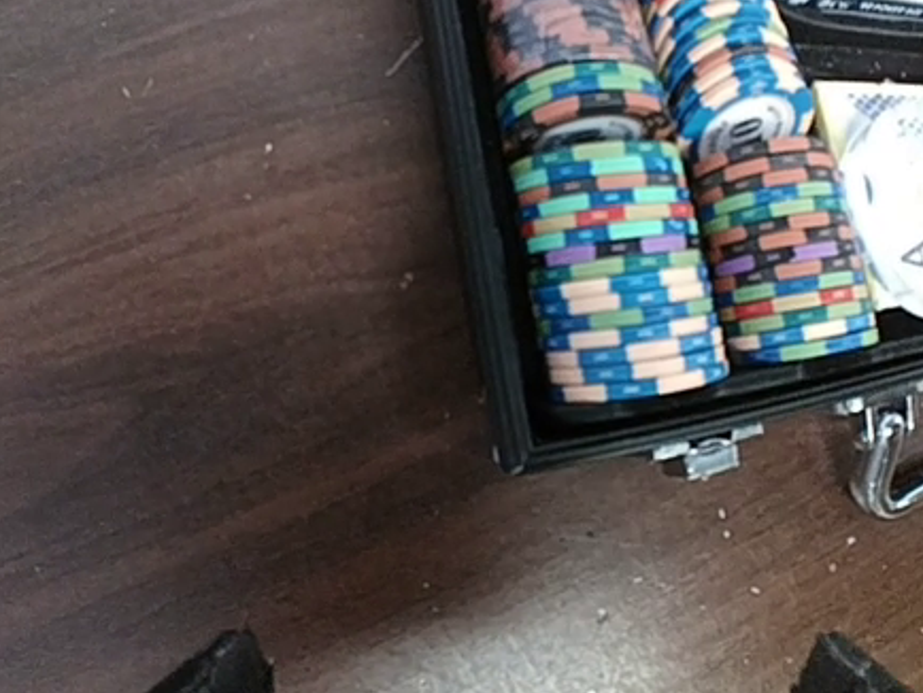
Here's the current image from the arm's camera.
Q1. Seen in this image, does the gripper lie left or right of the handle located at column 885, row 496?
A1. left

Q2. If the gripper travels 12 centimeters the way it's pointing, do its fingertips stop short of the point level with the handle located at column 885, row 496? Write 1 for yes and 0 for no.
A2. 0

